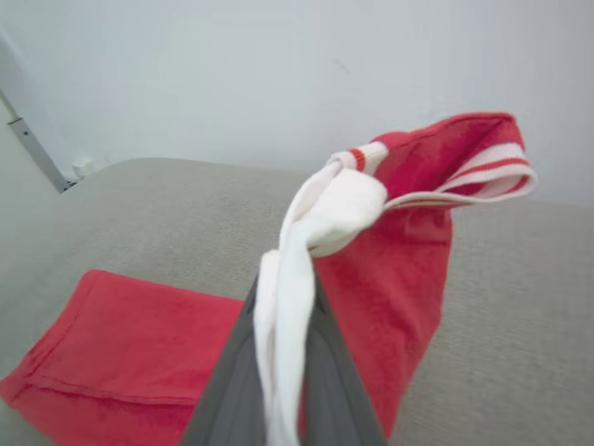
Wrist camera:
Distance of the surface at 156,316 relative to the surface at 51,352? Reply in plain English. It comes to 8.7 cm.
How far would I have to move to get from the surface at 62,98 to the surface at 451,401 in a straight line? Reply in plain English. 130.0 cm
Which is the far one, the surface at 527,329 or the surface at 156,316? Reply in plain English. The surface at 156,316 is farther.
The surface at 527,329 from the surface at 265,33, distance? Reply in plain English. Around 61.8 cm, point to point.
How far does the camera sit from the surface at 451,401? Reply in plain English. Around 17.3 cm.
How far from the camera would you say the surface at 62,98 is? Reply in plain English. 99.4 cm from the camera.
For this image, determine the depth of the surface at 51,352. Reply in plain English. Looks like 23.0 cm.
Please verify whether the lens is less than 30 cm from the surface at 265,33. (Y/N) N
